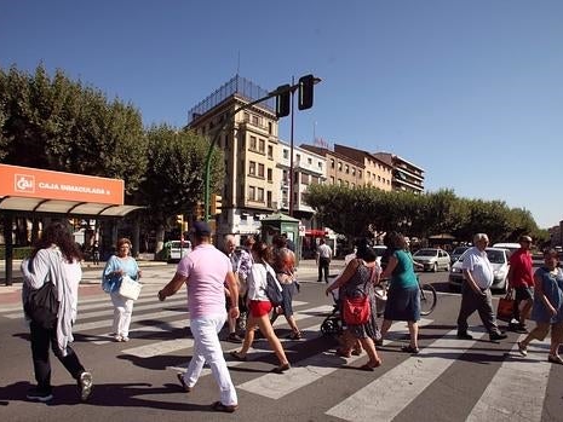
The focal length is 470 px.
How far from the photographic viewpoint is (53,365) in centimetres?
572

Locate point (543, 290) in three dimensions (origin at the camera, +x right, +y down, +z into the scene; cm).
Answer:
(350, 107, 624)

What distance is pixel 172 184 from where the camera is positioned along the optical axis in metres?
29.1

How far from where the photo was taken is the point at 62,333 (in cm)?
441

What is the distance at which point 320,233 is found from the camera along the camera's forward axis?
160ft

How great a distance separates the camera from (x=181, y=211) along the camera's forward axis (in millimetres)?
30216

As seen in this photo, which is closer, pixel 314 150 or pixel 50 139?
pixel 50 139

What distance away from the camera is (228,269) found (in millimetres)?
4685

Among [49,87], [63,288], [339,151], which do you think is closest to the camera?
[63,288]

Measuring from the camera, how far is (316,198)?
1838 inches

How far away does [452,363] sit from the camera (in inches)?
245

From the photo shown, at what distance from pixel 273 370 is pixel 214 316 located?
166 centimetres

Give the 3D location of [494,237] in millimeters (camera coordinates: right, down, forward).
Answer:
(30679, 3830, 67286)

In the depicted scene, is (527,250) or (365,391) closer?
(365,391)

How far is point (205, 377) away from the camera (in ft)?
17.5

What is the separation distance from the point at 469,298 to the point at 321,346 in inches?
100

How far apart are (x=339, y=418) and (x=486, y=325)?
14.2 ft

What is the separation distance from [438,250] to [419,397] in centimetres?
2441

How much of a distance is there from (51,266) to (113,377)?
5.42 feet

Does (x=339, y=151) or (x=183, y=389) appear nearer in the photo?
(x=183, y=389)

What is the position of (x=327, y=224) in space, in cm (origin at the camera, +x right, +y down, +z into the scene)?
(468, 135, 4762)

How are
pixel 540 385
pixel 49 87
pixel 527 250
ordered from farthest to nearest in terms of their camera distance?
pixel 49 87 > pixel 527 250 > pixel 540 385

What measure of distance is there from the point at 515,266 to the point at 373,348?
426cm
